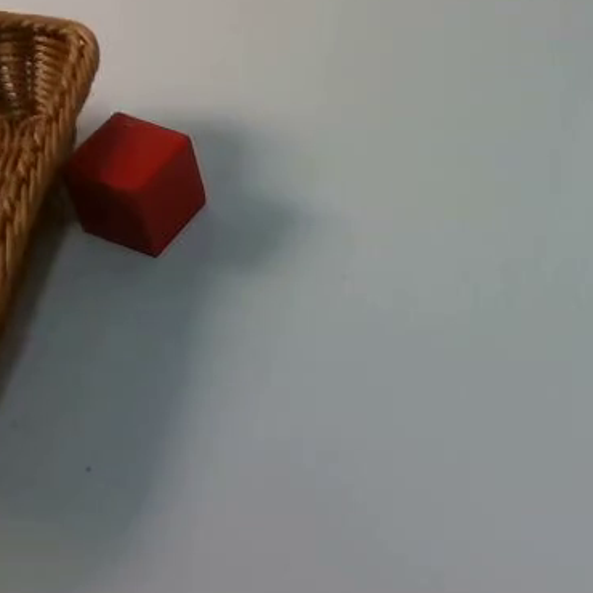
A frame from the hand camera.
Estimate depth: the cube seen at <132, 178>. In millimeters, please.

505 millimeters

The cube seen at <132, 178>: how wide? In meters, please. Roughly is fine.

0.07 meters

